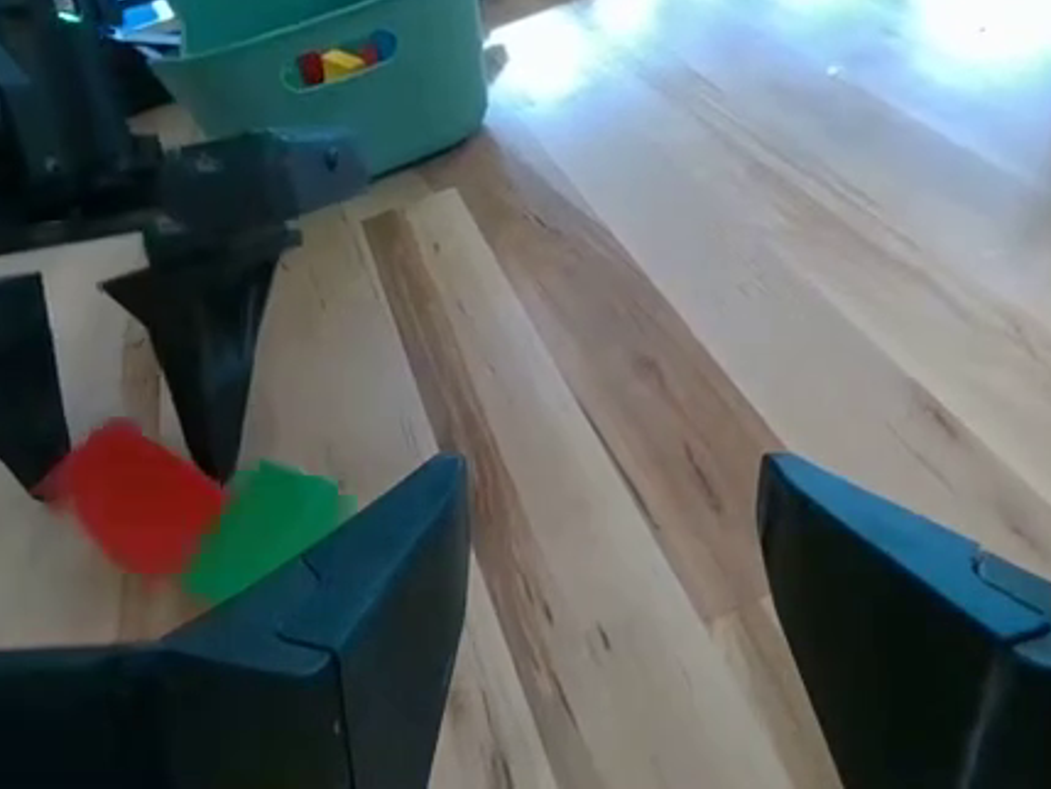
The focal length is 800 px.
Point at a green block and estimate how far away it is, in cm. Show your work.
Location: (285, 510)
Opposite edges: (185, 574), (320, 477)
Size in pixels = √((320 − 185)² + (574 − 477)²) = 166 px
Real size ≈ 4.2 cm
Distance from the camera = focal length × real size ÷ size in pixels = 800 × 4.2 ÷ 166 = 20.2 cm
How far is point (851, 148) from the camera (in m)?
0.318
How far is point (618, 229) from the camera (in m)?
0.307
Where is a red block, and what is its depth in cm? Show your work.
Location: (145, 503)
Opposite edges: (98, 545), (171, 453)
Size in pixels = √((171 − 98)² + (545 − 453)²) = 117 px
Real size ≈ 3.0 cm
Distance from the camera = focal length × real size ÷ size in pixels = 800 × 3.0 ÷ 117 = 20.5 cm
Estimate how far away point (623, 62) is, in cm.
41.3
